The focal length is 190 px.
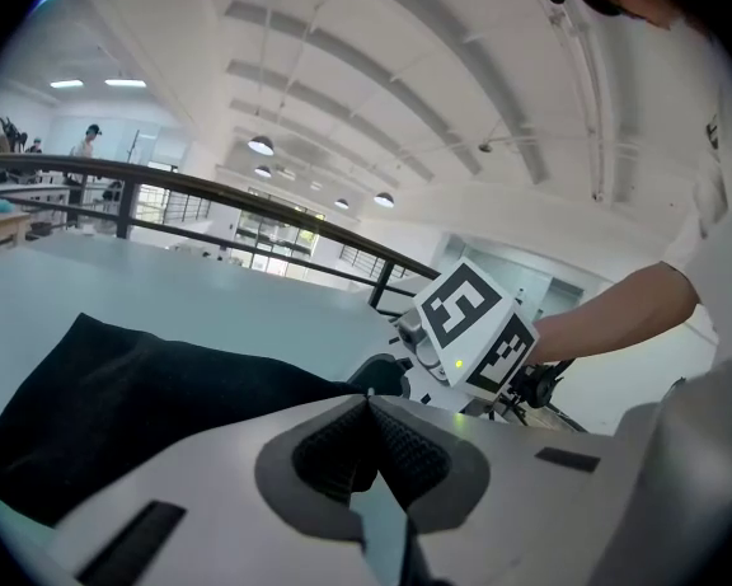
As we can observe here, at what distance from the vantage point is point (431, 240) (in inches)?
197.33

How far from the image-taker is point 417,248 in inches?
209.21

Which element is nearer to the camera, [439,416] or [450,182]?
[439,416]

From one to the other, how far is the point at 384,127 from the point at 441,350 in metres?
5.274

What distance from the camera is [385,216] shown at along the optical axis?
639.5 centimetres

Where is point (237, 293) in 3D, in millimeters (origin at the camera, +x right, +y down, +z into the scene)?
(-338, -2, 449)

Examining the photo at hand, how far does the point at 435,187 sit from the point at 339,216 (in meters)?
3.624

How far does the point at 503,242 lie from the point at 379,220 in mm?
4198

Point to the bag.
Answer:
(145, 385)

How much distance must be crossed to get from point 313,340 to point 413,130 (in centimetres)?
485.7

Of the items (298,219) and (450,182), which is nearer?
(298,219)

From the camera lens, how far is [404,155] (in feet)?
14.222

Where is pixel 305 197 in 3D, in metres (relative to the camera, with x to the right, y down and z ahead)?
(-2.164, -3.458, 6.400)

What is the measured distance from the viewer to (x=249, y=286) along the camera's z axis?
1.697 feet

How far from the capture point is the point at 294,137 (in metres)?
4.641

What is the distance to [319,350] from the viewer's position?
378mm

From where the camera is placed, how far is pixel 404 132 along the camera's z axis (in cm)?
360.9

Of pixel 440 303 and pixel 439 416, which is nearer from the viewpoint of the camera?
pixel 439 416
